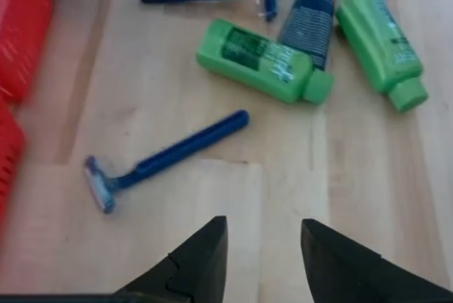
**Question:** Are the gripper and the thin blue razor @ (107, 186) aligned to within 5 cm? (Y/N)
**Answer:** N.

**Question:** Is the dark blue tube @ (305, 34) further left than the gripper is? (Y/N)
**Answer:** N.

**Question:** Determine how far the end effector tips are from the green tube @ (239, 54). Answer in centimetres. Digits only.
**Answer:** 14.9

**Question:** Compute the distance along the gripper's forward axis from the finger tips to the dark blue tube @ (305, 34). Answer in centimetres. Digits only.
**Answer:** 16.9

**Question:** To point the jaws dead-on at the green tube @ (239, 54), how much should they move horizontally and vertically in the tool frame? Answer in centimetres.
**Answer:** left 0.9 / up 6.1

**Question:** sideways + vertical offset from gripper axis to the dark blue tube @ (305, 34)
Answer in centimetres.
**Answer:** right 4.3 / up 7.7

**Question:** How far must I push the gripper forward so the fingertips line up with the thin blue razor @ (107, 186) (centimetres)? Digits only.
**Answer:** 8.4

